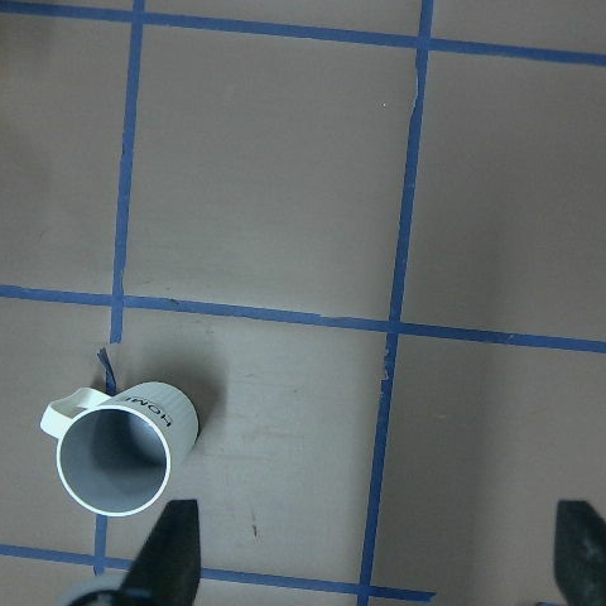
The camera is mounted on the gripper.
Could you estimate how far the cup near (120,442) is from the fingertips of the gripper?
A) 0.404 m B) 0.141 m C) 0.239 m
Answer:
A) 0.404 m
